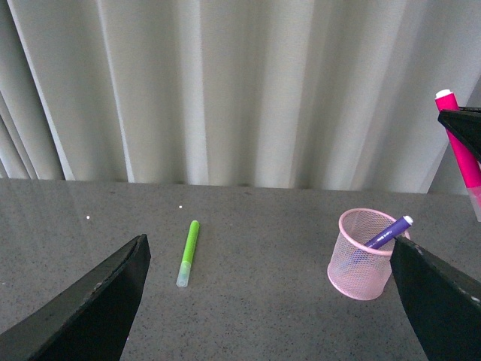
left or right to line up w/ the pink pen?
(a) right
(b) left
(a)
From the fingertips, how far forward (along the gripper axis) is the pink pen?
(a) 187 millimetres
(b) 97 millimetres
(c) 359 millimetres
(a)
